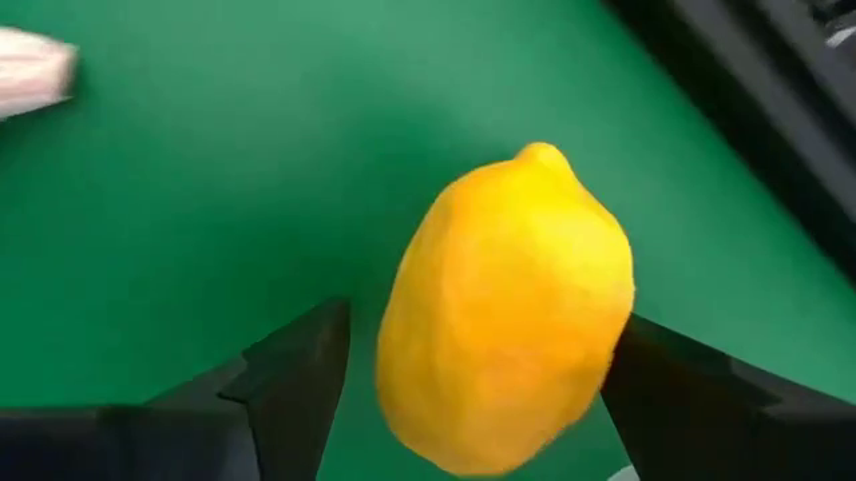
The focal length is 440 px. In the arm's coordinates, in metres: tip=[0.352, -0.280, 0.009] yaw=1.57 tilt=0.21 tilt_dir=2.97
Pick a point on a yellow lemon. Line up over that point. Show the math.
Yellow lemon: at (508, 294)
Going straight down, the gripper lands at: (470, 316)
Error right in the picture: about 0.003 m
Error up in the picture: about 0.015 m
Picture right, in the arm's axes = (cos(yaw), sin(yaw)) = (cos(1.57), sin(1.57)) = (0.001, 1.000)
Picture up, in the arm's axes = (-sin(yaw), cos(yaw)) = (-1.000, 0.001)
Move = error right * picture right + error up * picture up = 0.003 * (0.001, 1.000) + 0.015 * (-1.000, 0.001) = (-0.015, 0.003) m
Goal = tip + move = (0.352, -0.280) + (-0.015, 0.003) = (0.337, -0.277) m
Length of the move = sqrt((-0.015)^2 + 0.003^2) = 0.015 m
Lined up before the move (within 0.02 m)? 0.015 < 0.02, so yes
